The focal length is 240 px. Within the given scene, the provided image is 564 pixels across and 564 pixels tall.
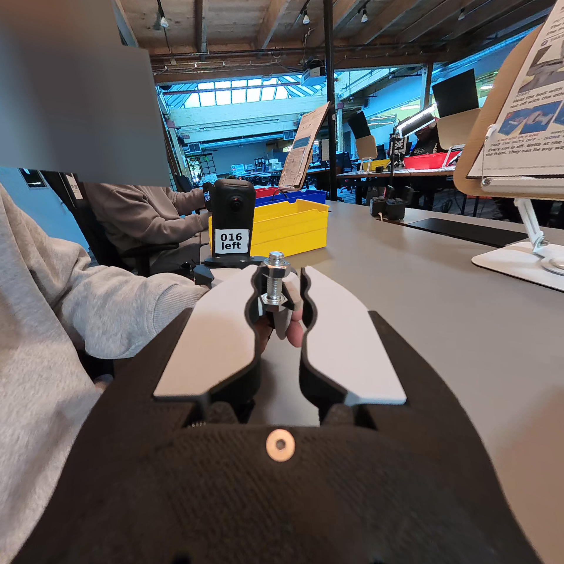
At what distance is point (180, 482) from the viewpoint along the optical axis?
0.045m

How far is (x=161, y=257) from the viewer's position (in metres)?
1.105

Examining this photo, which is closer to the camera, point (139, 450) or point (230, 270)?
point (139, 450)

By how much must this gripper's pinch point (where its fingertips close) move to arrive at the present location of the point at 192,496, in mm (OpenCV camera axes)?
(-16, 46, -102)

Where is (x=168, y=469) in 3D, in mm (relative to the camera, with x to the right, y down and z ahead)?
(-22, 37, 47)

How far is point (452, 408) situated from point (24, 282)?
364 millimetres

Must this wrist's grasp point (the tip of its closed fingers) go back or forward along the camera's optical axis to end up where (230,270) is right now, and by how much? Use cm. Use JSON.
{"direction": "forward", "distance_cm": 6.8}

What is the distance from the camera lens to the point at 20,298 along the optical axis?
24.4 centimetres

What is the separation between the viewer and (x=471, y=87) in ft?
4.849

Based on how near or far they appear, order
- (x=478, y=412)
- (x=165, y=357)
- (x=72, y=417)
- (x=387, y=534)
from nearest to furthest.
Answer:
(x=387, y=534)
(x=165, y=357)
(x=478, y=412)
(x=72, y=417)

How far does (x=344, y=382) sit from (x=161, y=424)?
1.91 inches

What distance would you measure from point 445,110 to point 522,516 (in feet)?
7.516

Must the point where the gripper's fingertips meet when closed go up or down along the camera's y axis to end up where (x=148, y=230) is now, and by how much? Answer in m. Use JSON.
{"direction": "up", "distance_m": 0.201}

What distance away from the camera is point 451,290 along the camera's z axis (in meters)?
0.362

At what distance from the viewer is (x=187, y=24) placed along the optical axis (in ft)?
13.418

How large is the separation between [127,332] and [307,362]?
0.313 meters

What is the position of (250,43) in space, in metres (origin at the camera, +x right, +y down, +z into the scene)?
(-0.646, -4.928, 4.886)

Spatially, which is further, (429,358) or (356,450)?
(429,358)

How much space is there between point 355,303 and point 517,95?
0.483 meters

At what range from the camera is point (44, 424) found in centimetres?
19.9

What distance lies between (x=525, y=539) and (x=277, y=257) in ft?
0.411

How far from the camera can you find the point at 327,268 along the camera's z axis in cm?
50.2

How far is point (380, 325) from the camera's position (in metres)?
0.089

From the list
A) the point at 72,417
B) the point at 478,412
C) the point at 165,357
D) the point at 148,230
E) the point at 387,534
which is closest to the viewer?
the point at 387,534

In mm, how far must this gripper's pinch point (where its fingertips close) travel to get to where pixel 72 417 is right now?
254

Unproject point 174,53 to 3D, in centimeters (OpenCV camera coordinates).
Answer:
(-208.8, -444.8, 460.3)

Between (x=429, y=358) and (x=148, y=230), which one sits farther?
(x=148, y=230)
